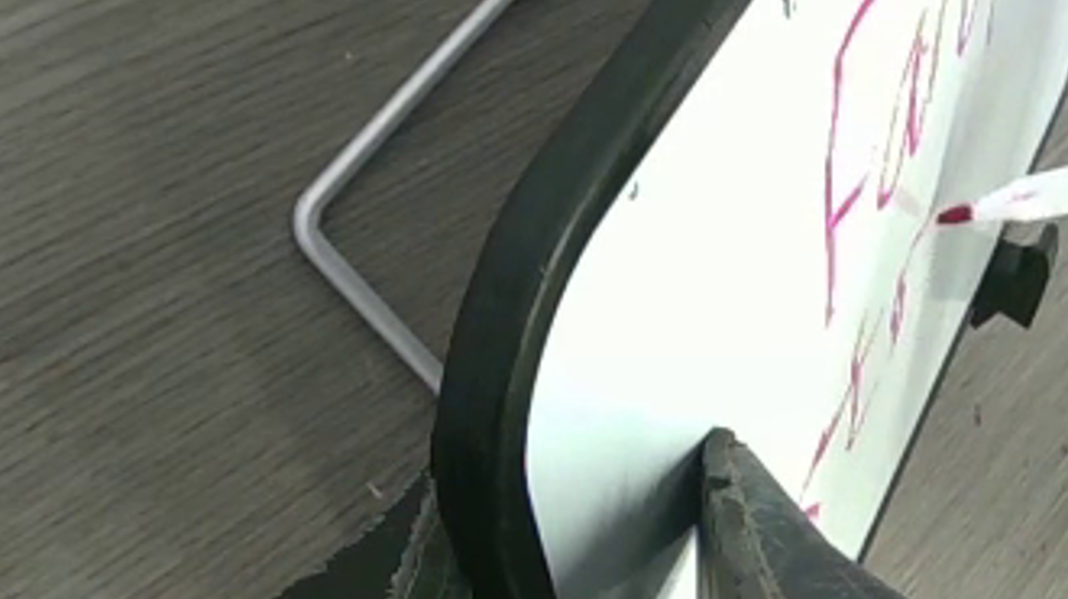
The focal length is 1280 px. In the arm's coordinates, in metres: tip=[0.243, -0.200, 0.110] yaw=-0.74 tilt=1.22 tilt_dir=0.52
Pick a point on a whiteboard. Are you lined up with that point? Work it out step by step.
Whiteboard: at (723, 254)
Going straight down, the gripper lands at: (237, 513)
Gap right in the picture ≈ -0.006 m, after correcting for the viewing angle (in raw pixels, the point is right of the landing spot)
Gap up in the picture ≈ 0.019 m
Picture right, in the arm's axes = (cos(yaw), sin(yaw)) = (cos(-0.74), sin(-0.74)) = (0.738, -0.674)
Picture up, in the arm's axes = (-sin(yaw), cos(yaw)) = (0.674, 0.738)
Move = gap right × picture right + gap up × picture up = -0.006 × (0.738, -0.674) + 0.019 × (0.674, 0.738) = (0.008, 0.018) m
Goal = tip + move = (0.243, -0.200) + (0.008, 0.018) = (0.251, -0.182) m
Length of the move = √(0.008² + 0.018²) = 0.01970 m
Lined up (within 0.02 m)? 0.01970 < 0.02, so yes
